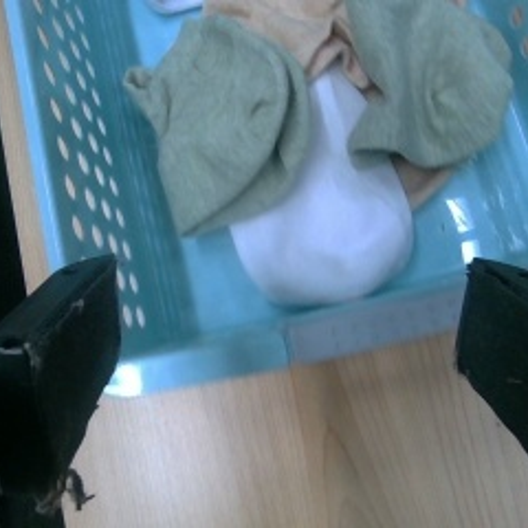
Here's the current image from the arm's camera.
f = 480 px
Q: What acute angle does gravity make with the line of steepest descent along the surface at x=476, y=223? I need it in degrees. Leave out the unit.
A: 88
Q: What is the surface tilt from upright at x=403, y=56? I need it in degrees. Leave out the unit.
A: 39
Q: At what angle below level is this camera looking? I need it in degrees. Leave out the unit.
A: 82
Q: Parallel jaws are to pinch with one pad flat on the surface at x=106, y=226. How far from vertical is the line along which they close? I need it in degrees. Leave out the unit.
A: 86
